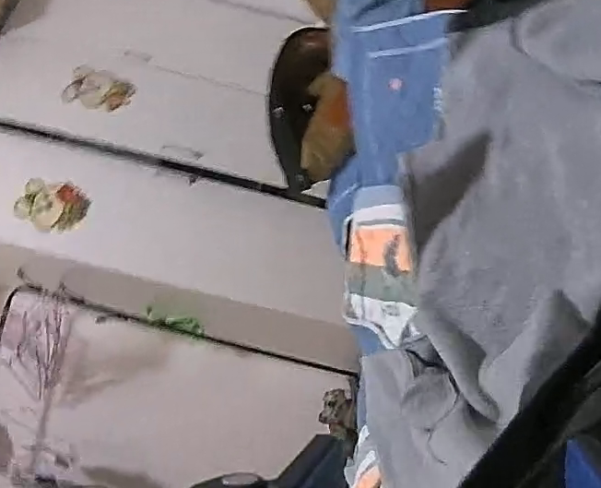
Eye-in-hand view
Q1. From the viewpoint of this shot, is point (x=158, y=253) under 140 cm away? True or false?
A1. false

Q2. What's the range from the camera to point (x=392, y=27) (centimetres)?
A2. about 69.4 cm

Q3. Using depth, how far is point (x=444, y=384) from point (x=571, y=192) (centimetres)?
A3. about 19.8 cm

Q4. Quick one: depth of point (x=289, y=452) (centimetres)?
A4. about 243.5 cm

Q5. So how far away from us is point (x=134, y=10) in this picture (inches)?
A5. about 100.0 in

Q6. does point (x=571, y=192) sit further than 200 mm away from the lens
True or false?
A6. true

